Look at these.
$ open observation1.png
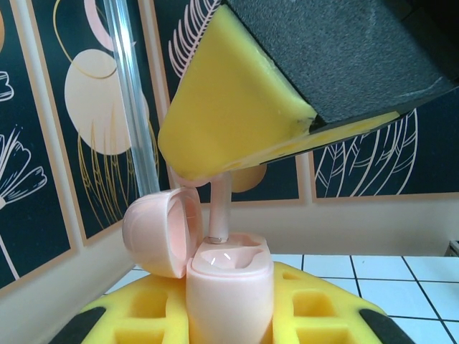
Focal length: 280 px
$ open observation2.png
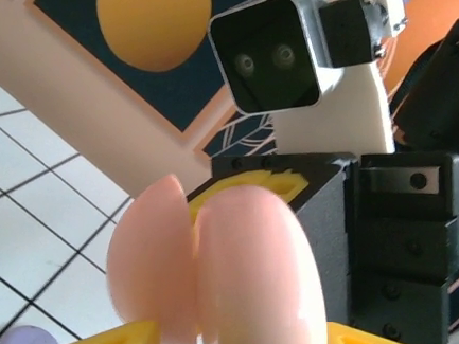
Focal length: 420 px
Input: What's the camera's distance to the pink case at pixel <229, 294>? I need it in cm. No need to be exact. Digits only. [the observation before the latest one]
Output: 6
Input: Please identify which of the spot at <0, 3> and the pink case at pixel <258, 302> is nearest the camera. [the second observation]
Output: pink case at pixel <258, 302>
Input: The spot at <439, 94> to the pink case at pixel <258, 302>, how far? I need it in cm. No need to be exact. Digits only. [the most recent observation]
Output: 17
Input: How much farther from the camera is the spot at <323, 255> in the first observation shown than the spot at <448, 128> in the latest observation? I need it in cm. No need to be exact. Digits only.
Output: 43
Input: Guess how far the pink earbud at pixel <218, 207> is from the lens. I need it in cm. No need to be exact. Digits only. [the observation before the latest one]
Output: 8
